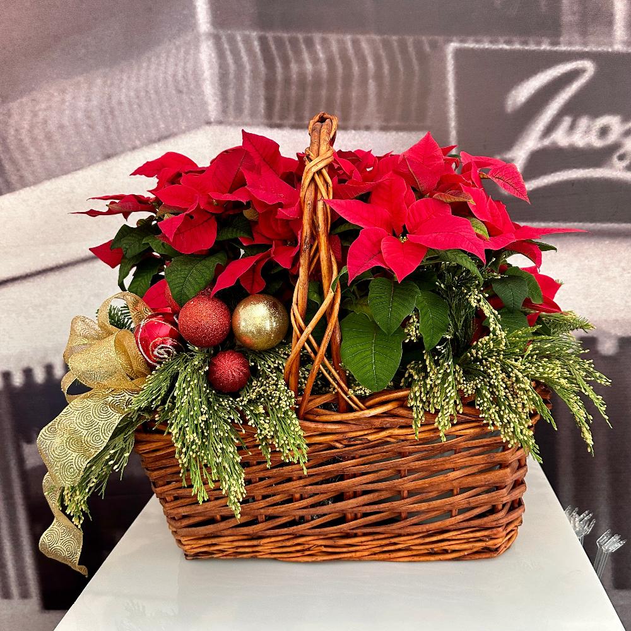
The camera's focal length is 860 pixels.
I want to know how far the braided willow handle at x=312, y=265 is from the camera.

86.8cm

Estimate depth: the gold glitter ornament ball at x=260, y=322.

89.5cm

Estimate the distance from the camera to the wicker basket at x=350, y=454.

88.5cm

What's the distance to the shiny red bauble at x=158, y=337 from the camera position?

90.9cm

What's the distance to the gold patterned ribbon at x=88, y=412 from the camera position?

87.5cm

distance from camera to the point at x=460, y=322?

90.1cm

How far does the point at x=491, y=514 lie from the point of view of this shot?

92.8cm

